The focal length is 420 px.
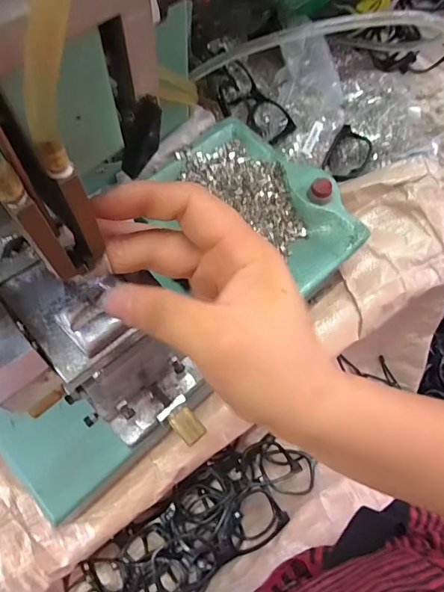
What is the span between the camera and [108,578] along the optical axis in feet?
1.43

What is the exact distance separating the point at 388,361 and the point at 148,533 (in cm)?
42.5

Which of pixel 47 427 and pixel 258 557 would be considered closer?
pixel 47 427

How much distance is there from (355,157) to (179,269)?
1.225 ft

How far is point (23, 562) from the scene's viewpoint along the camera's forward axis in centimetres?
32.9

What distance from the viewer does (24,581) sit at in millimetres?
329

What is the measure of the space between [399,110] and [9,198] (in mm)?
525

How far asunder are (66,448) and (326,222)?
0.985ft

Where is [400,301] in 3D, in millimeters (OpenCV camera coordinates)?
(187, 6, 444)

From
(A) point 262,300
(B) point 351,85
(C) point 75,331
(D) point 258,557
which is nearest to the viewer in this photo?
(A) point 262,300

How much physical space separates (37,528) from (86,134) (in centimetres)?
32.8

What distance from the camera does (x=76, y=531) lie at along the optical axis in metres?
0.35

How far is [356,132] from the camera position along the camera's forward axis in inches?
19.61

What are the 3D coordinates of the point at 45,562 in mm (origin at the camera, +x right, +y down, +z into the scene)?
(-140, 211, 336)

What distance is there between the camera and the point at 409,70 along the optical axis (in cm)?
62.2

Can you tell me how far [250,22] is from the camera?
549 mm

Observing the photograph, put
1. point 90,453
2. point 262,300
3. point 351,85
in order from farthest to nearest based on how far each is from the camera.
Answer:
point 351,85
point 90,453
point 262,300

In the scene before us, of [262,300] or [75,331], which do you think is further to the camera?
[75,331]

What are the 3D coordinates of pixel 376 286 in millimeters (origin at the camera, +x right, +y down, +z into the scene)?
(159, -10, 438)

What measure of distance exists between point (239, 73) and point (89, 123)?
1.457ft

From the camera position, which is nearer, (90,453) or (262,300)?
(262,300)

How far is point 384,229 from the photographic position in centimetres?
47.5

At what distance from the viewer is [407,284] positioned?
444 millimetres
